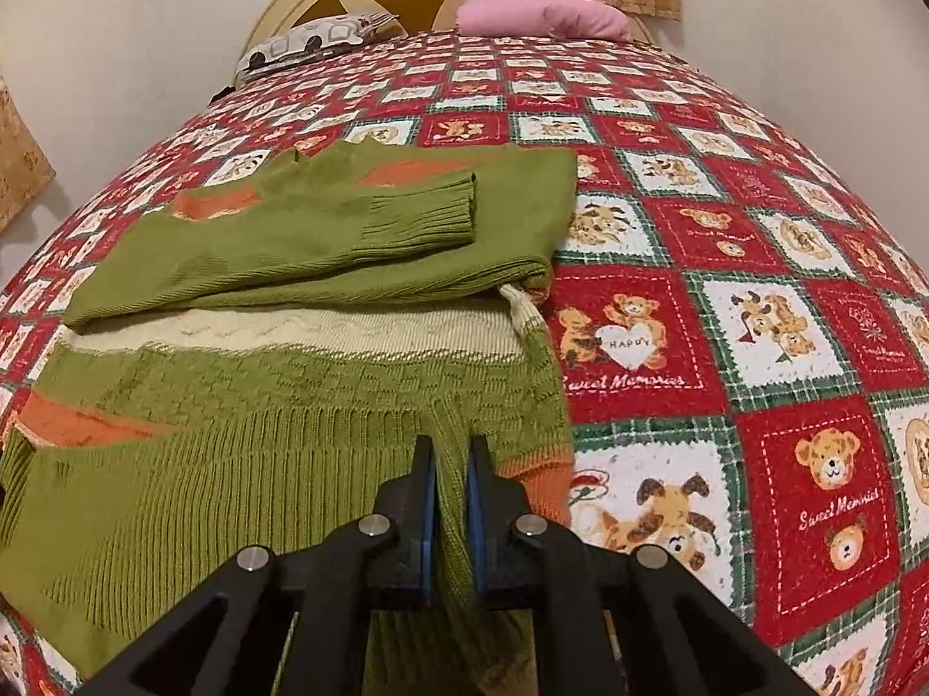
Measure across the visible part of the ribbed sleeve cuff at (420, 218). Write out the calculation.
True size ≈ 5.5 cm
Edge pixels: (363, 231), (473, 208)
Apparent size = √((473 - 363)² + (231 - 208)²) = 112 px
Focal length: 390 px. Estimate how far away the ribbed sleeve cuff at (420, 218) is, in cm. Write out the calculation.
Depth = focal length · true size / apparent size = 390 · 5.5 / 112 = 19.2 cm
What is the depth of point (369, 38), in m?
0.996
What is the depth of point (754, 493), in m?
0.091
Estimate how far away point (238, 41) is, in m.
1.146
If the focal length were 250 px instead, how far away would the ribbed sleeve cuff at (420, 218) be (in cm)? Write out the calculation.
Depth = focal length · true size / apparent size = 250 · 5.5 / 112 = 12.3 cm
